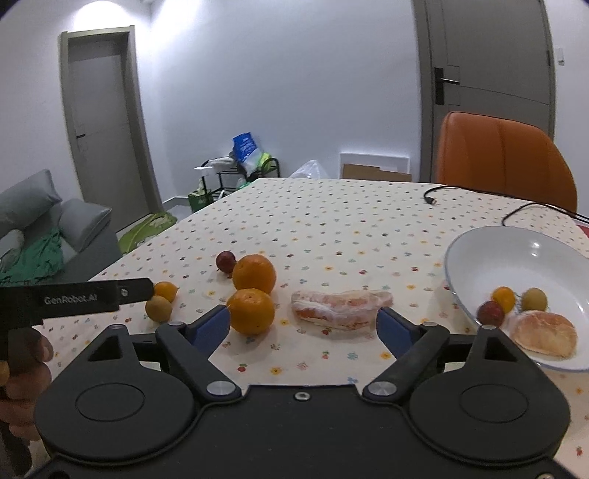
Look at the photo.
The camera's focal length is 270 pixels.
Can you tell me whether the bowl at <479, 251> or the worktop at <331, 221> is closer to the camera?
the bowl
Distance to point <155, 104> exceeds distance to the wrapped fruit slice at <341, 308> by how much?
1.98 m
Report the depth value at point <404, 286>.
0.25 m
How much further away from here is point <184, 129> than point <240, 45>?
0.59 m
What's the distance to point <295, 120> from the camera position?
1.75 m
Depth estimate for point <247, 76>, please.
1.72 m
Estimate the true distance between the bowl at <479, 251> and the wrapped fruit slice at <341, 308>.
0.16 m
